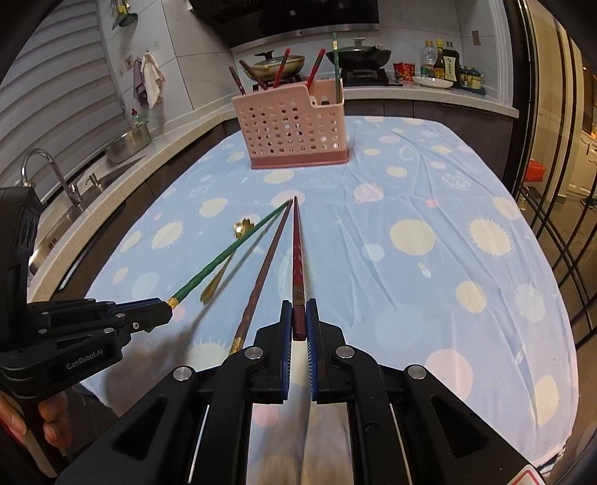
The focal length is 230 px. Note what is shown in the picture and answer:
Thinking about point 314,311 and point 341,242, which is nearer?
point 314,311

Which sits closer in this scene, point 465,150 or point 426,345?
point 426,345

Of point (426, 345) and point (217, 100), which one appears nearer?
point (426, 345)

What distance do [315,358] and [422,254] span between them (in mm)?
184

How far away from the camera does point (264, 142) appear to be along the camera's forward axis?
37.6cm

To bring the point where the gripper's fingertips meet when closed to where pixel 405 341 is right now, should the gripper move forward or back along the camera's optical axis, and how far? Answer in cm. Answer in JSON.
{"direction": "forward", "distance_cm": 2.7}

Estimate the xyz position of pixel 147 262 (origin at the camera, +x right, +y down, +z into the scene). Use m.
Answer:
(-0.222, 0.017, 0.285)

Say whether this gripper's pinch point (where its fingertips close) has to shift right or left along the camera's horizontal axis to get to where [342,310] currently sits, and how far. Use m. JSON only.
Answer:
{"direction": "right", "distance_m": 0.034}

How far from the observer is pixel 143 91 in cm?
71.7

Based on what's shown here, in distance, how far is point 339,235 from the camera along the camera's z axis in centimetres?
25.2

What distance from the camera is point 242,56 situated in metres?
1.054

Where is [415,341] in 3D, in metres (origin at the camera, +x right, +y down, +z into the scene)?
(0.090, 0.071, 0.154)

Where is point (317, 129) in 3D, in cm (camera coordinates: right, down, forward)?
(2.9, -19.7, 33.9)

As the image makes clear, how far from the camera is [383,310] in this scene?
180 mm

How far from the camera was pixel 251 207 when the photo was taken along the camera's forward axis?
0.324 meters

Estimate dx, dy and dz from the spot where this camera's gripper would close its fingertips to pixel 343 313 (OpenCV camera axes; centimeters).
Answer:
(3.5, 1.6, 5.7)

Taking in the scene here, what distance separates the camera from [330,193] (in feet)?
1.026

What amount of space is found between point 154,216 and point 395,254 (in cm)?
41.3

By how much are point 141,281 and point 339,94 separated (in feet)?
1.381

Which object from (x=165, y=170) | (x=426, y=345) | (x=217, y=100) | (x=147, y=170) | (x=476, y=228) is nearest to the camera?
(x=426, y=345)

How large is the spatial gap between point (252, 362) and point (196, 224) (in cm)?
29.9

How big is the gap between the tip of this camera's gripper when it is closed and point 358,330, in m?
0.068

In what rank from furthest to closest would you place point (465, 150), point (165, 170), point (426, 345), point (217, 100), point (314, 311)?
point (217, 100) > point (165, 170) > point (465, 150) > point (426, 345) > point (314, 311)

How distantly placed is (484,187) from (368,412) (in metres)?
0.383

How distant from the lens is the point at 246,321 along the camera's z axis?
0.641 ft

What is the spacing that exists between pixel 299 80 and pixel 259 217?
3.742ft

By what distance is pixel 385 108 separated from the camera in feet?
2.387
